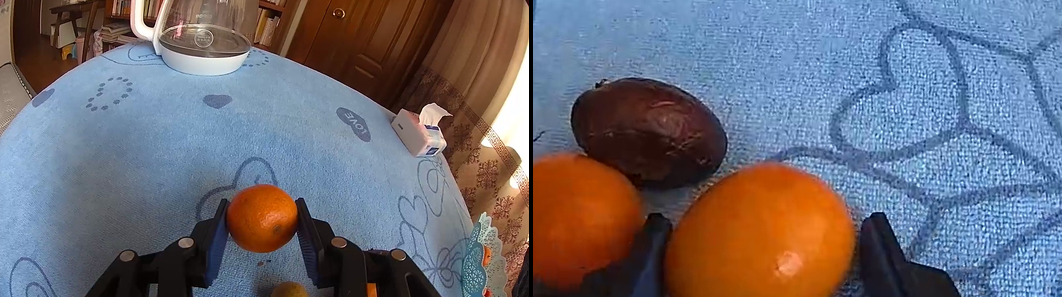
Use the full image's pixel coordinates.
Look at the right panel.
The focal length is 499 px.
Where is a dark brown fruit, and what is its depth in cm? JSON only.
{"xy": [648, 130], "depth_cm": 12.0}
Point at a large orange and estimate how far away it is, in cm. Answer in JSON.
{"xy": [758, 250], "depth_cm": 9.8}
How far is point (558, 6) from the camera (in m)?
0.210
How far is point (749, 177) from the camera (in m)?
0.110
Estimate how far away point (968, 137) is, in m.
0.138
